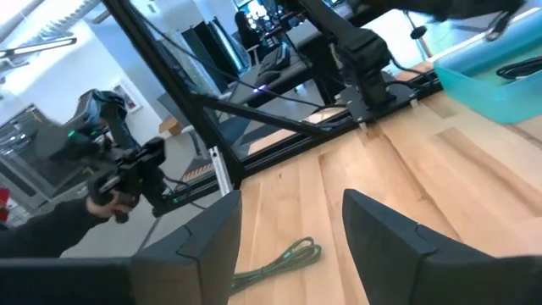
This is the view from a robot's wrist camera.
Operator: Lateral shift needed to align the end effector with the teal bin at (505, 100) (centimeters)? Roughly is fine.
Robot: Roughly 31 centimeters right.
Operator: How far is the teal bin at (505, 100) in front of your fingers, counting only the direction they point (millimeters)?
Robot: 274 millimeters from the fingertips.
